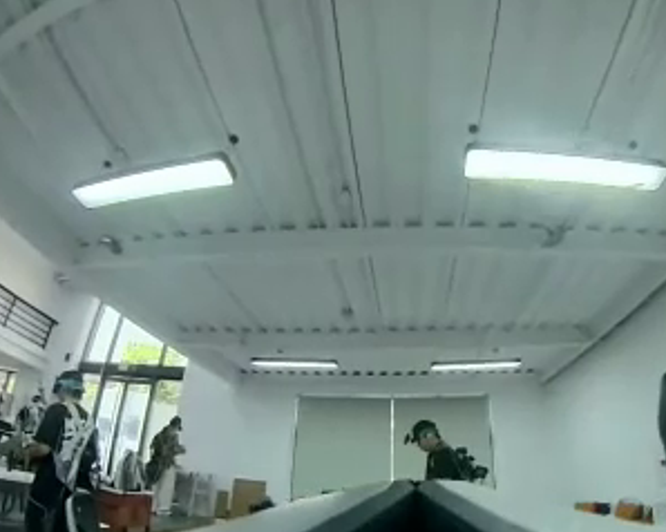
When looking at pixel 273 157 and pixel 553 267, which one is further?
pixel 553 267

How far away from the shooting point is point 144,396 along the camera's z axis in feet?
19.435

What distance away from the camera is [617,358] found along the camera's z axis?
109.29 inches

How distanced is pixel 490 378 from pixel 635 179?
4275mm

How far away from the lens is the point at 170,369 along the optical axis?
580.6 centimetres

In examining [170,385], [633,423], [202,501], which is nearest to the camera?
[633,423]

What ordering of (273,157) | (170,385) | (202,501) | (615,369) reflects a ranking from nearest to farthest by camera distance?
(273,157)
(615,369)
(202,501)
(170,385)

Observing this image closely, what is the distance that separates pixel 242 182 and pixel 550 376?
15.508ft

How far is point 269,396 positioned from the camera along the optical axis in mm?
5303

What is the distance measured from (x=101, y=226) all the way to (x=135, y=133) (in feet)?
3.993

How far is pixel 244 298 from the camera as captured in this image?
360.6cm

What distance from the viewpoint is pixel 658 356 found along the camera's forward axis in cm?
218.4

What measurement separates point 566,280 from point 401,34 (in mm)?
2556

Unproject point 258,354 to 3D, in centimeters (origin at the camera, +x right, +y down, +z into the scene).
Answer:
(-105.0, 119.0, 458.1)

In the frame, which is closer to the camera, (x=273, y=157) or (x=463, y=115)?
(x=463, y=115)

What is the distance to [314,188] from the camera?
2.245m

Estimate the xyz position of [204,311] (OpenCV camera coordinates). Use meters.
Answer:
(-1.533, 0.516, 3.990)

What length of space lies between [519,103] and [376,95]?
74.0cm

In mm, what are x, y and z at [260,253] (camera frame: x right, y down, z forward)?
(-543, -95, 2573)

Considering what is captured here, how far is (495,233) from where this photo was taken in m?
2.247

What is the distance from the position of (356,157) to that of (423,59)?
0.689m

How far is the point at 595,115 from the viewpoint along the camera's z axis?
143.2 centimetres

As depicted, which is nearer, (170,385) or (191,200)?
(191,200)
